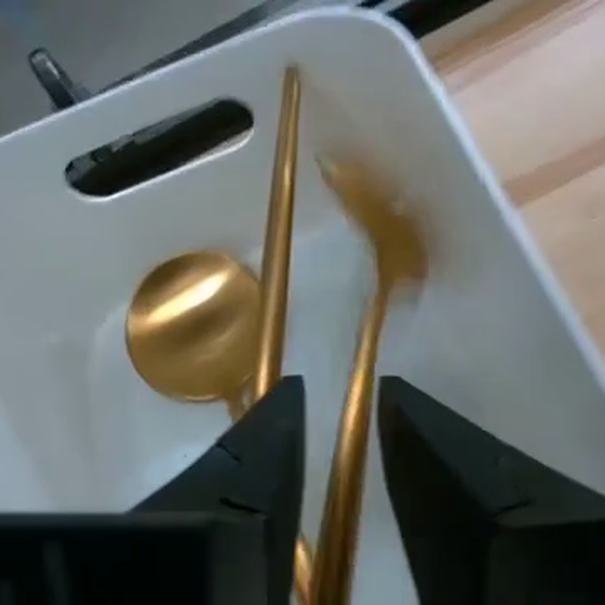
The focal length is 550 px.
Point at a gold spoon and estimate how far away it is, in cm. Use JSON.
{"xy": [195, 305], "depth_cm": 17.1}
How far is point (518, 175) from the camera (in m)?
0.195
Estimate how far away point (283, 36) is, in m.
0.135
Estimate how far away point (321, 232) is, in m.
0.198
